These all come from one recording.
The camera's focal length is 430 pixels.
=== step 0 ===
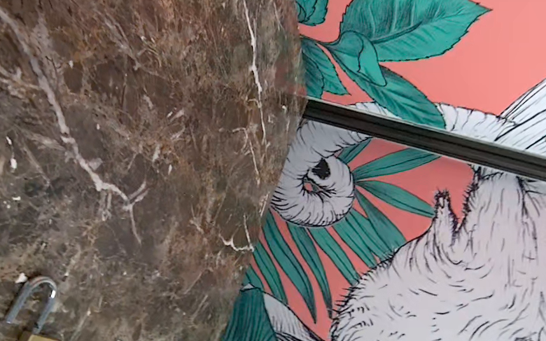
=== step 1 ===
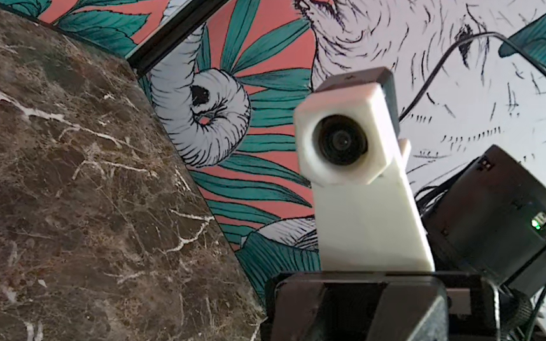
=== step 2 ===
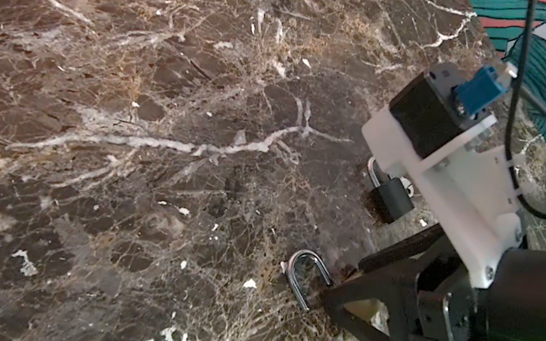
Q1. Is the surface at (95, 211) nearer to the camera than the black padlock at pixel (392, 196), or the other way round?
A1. the surface at (95, 211)

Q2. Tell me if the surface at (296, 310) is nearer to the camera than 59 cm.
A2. yes

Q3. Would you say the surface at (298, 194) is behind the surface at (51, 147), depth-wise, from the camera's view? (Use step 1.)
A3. yes

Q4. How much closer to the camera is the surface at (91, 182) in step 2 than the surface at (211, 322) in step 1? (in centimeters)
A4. 30.6 cm

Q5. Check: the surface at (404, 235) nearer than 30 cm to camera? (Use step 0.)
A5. no

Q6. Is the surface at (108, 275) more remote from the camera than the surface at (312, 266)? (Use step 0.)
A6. no

